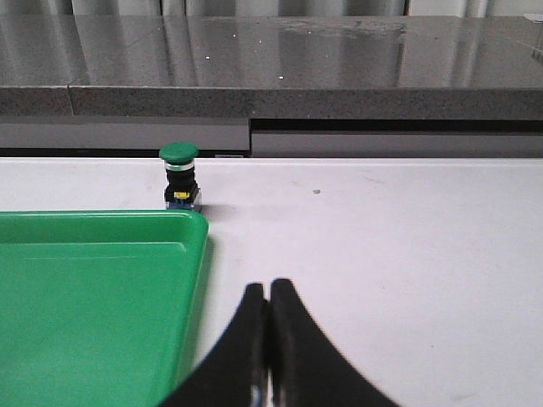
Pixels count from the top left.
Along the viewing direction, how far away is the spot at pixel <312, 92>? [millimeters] approximately 554 millimeters
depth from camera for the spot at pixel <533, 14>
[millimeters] approximately 1093 millimeters
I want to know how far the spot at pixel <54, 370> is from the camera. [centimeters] approximately 30.5 centimeters
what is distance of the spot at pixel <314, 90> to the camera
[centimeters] approximately 55.3 centimeters
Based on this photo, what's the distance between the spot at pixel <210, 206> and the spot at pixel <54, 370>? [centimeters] approximately 23.4 centimeters
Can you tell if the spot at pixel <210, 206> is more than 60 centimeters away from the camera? no
